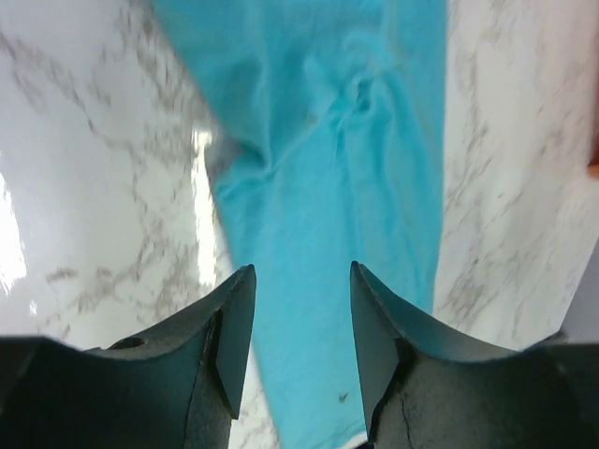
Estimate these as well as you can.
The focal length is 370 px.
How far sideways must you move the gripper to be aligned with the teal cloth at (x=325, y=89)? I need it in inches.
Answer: Right by 0.6 in.
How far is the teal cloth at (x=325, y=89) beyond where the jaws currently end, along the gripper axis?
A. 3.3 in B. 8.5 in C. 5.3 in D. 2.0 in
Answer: C
